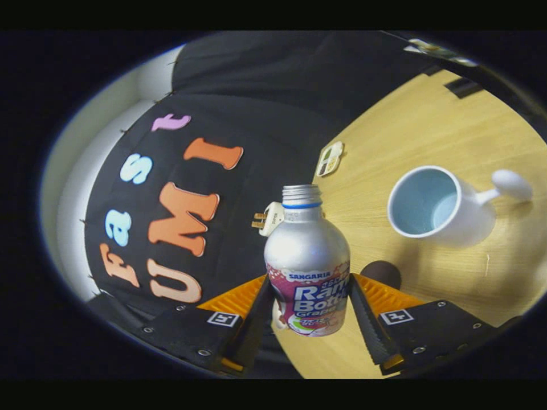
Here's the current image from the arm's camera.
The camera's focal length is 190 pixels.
The distance of the bottle at x=307, y=262 from the small card at x=330, y=158 is about 19 inches.
When the spot at pixel x=235, y=237 and the bottle at x=307, y=262 are compared by distance to the camera, the closer is the bottle at x=307, y=262.
The distance between the camera and the spot at pixel x=394, y=322 comes out to 2 inches.
Comparing how far the bench at x=448, y=125 and the spot at pixel x=392, y=299 are from the camera, the nearer is the spot at pixel x=392, y=299.
